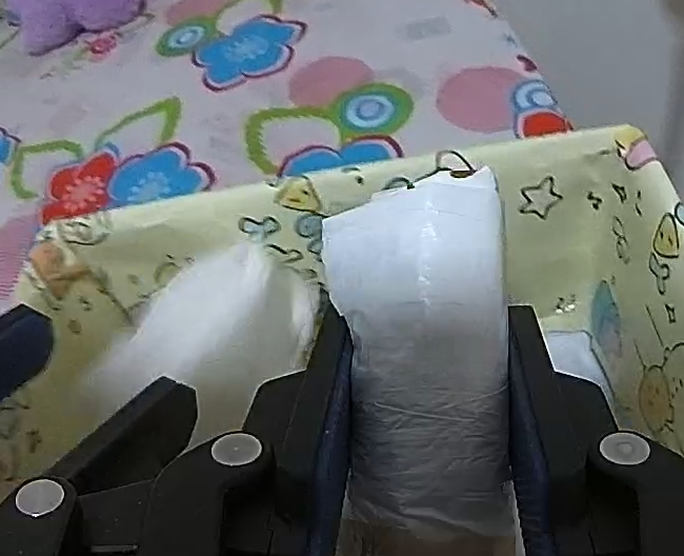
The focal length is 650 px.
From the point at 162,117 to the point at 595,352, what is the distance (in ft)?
0.998

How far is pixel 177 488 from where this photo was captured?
7.8 centimetres

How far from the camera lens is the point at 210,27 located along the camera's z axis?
0.468m

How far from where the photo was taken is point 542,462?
80mm

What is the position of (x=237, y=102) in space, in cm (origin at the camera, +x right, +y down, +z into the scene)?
(-6.7, -10.8, 39.4)

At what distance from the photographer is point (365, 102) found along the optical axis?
14.44 inches

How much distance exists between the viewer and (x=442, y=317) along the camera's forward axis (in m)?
0.104

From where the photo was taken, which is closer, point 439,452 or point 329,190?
point 439,452

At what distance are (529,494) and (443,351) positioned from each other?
0.028 m

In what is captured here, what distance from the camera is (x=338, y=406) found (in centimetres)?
9.6

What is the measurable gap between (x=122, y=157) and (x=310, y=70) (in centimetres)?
13.3

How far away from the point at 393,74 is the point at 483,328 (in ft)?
1.009

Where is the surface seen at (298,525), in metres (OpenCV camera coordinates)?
(-0.006, 0.031, 0.077)

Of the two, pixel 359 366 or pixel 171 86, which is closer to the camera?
pixel 359 366

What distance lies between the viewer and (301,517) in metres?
0.078

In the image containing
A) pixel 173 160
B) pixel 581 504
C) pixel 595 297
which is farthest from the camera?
pixel 173 160

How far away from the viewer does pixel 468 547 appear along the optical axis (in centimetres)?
9.9
